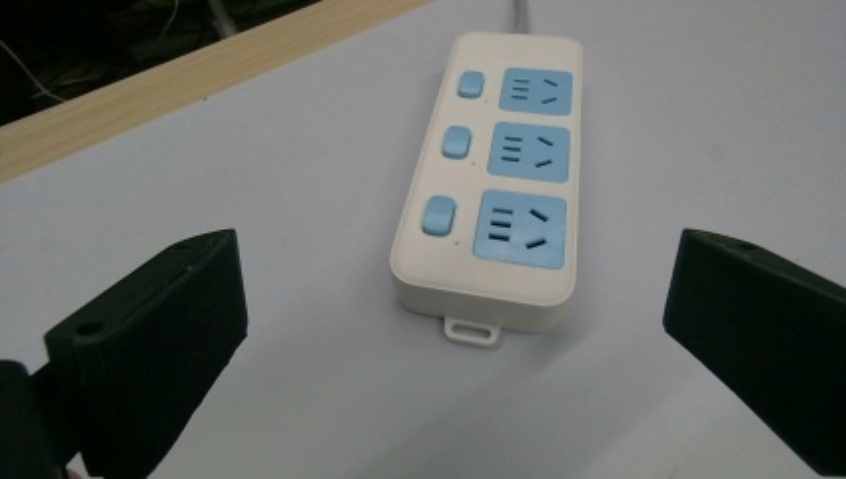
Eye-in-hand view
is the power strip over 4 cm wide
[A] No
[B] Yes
B
